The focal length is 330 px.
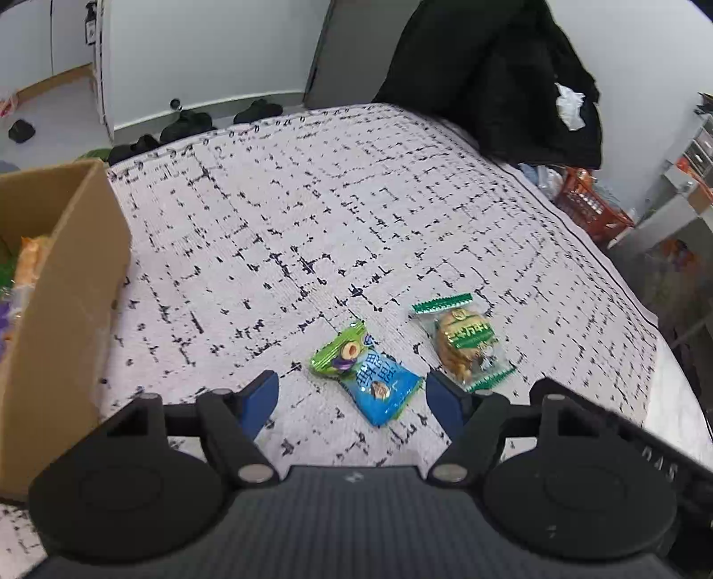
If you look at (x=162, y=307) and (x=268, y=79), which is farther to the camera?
(x=268, y=79)

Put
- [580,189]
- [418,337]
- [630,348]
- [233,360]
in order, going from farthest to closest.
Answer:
[580,189] > [630,348] > [418,337] > [233,360]

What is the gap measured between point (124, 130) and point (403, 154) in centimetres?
111.8

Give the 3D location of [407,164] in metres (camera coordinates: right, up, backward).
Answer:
(0.068, 0.167, -0.390)

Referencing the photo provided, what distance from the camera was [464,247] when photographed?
0.329 meters

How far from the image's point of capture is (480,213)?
37.4 cm

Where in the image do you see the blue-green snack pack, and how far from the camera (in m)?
[368, 374], 0.206 m

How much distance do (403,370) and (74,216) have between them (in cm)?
22.3

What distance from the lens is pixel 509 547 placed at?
0.038 meters

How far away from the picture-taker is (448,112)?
1.574 feet

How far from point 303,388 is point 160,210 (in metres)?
0.209

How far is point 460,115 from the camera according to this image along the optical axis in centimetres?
47.4

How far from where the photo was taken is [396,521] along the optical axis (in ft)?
0.154

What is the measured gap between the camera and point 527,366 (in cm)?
25.6

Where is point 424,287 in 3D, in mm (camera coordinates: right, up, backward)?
(62, 8, -283)

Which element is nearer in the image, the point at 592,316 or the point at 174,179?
the point at 174,179

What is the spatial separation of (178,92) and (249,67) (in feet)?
1.025

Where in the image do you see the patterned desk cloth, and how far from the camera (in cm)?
(312, 223), 29.2 cm

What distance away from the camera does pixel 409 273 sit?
0.289 meters
